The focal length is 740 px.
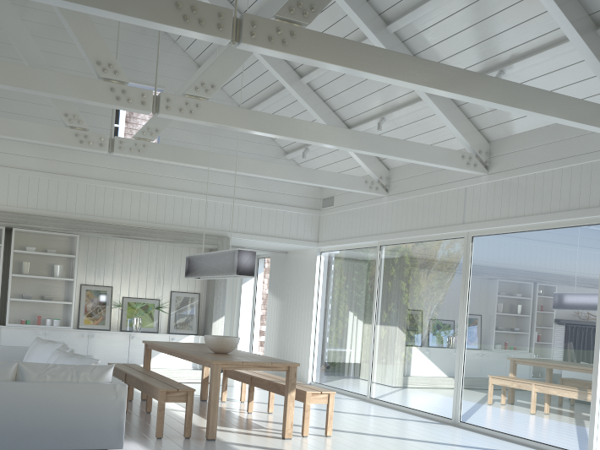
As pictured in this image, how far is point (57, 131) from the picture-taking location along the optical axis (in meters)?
9.24

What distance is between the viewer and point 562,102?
6.47 metres

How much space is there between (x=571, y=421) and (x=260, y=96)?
7.00m

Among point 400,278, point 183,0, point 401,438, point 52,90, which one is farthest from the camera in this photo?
point 400,278

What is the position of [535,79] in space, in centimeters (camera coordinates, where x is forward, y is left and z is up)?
(774, -241, 147)

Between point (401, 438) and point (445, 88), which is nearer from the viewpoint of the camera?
point (445, 88)

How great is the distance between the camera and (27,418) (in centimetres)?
567

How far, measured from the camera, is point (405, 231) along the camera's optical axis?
414 inches

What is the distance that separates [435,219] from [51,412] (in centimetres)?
578

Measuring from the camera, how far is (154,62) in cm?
1217

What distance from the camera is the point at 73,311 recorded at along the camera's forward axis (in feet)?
37.4

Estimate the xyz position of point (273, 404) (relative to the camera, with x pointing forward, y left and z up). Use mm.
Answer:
(8970, 329, -2202)

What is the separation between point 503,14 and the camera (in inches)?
289

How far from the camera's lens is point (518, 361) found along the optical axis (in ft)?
26.5

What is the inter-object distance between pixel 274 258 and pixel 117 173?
4128 mm

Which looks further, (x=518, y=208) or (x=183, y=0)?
(x=518, y=208)

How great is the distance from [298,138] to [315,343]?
5744 mm

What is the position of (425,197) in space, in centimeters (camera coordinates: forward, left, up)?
(1017, -171, 37)

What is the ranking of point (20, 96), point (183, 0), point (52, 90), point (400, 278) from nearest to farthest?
point (183, 0) → point (52, 90) → point (400, 278) → point (20, 96)

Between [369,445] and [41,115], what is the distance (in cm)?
724

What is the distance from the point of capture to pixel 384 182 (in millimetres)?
11084

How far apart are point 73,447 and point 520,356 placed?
15.8 feet
